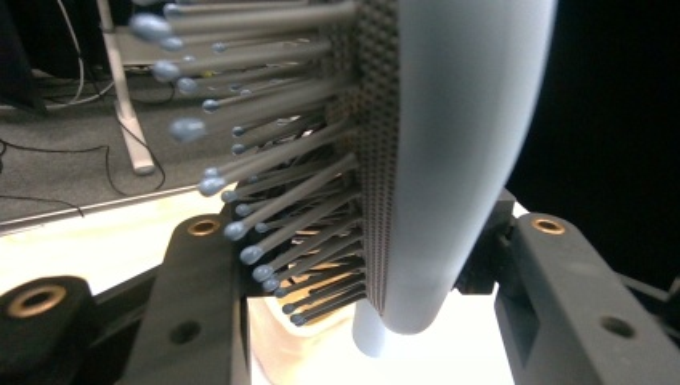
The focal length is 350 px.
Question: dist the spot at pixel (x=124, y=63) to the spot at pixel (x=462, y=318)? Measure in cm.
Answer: The direct distance between the spot at pixel (x=124, y=63) and the spot at pixel (x=462, y=318) works out to 151.4 centimeters.

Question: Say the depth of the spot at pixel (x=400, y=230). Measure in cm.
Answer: From the viewpoint of this photo, the spot at pixel (x=400, y=230) is 6.6 centimeters away.

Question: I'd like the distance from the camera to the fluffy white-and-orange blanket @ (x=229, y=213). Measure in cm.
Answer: I can't see the fluffy white-and-orange blanket here.

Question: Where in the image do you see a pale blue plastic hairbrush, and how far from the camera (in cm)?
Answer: (x=467, y=161), 5.2 centimeters

